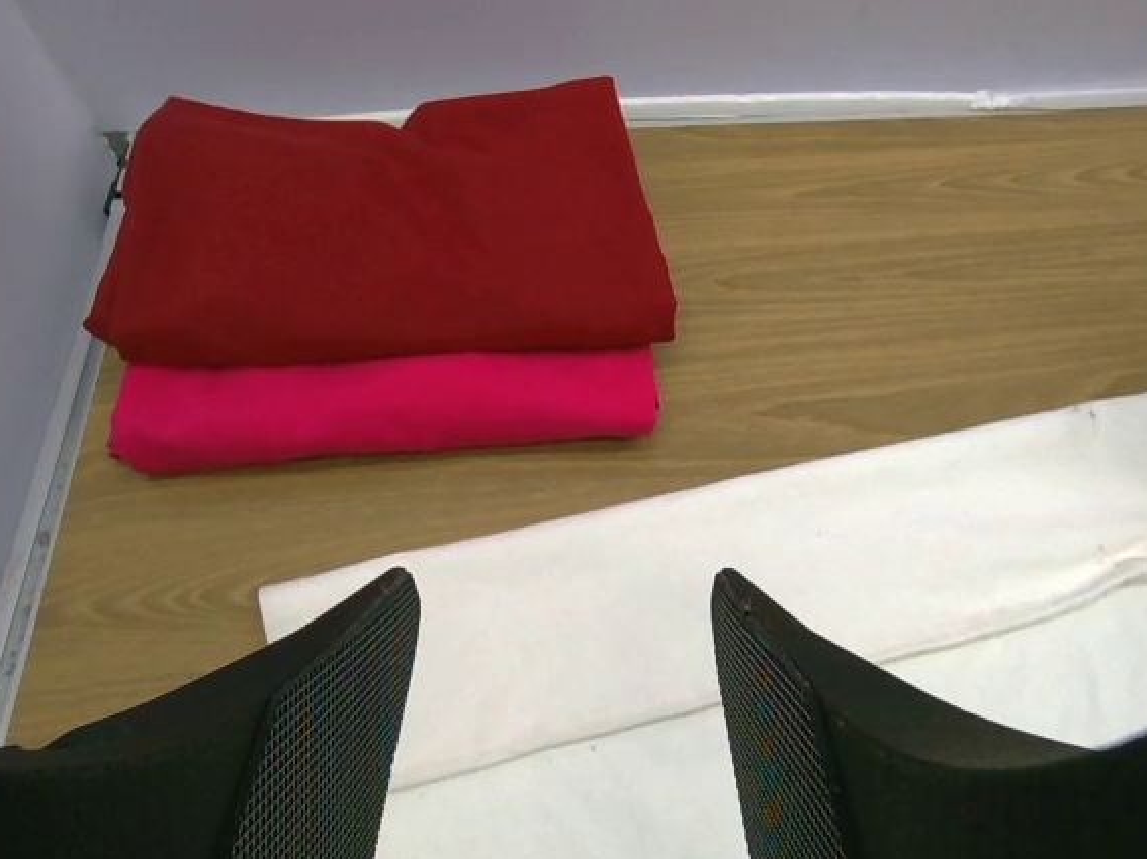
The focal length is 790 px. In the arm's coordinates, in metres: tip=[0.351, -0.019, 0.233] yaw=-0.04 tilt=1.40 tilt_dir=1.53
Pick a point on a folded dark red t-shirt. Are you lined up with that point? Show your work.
Folded dark red t-shirt: pixel (377, 215)
Going straight down, the gripper lands at: (573, 788)
Gap right in the picture ≈ -0.106 m
Gap up in the picture ≈ 0.272 m
Picture right, in the arm's axes = (cos(yaw), sin(yaw)) = (cos(-0.04), sin(-0.04)) = (0.999, -0.040)
Picture up, in the arm's axes = (-sin(yaw), cos(yaw)) = (0.040, 0.999)
Move = gap right × picture right + gap up × picture up = -0.106 × (0.999, -0.040) + 0.272 × (0.040, 0.999) = (-0.095, 0.276) m
Target = tip + move = (0.351, -0.019) + (-0.095, 0.276) = (0.256, 0.257) m
Length of the move = √((-0.095)² + 0.276²) = 0.292 m
Lined up (within 0.02 m)? 0.292 ≥ 0.02, so no
